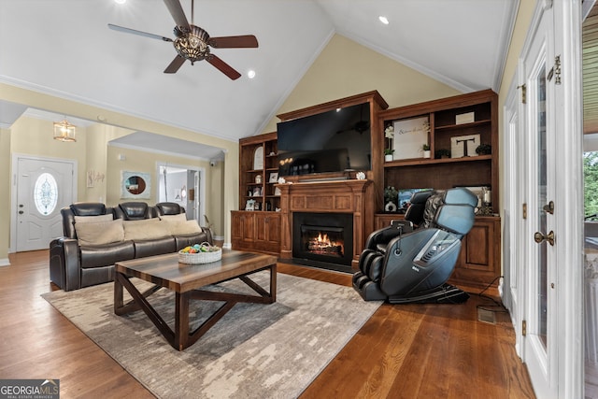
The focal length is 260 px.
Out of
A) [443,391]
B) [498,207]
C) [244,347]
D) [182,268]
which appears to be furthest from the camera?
[498,207]

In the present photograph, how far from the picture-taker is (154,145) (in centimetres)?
645

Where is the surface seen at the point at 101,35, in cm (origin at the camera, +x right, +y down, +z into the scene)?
(-252, -208, 329)

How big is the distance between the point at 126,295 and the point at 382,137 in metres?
4.10

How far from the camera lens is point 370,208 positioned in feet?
13.0

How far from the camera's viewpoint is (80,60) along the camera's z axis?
11.2ft

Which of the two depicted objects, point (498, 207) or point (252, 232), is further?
point (252, 232)

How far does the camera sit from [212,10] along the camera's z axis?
11.8 ft

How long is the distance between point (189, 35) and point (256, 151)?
3642 mm

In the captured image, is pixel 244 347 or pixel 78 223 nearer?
pixel 244 347

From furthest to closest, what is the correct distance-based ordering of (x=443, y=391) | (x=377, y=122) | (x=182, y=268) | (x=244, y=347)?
(x=377, y=122), (x=182, y=268), (x=244, y=347), (x=443, y=391)

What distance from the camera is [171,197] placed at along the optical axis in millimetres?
9766

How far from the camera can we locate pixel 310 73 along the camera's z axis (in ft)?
17.8

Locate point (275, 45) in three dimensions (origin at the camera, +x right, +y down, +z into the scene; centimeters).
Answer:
(-42, -274, 460)

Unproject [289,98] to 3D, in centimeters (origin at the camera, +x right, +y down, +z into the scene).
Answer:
(-22, -224, 575)

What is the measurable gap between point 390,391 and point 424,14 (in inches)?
132

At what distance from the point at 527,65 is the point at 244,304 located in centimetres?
296

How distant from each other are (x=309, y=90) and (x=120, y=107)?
348 centimetres

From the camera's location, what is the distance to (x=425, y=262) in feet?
8.44

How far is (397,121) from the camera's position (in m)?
4.20

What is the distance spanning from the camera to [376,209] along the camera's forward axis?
4016mm

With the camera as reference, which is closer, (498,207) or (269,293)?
(269,293)

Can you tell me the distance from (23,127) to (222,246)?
5.07 meters
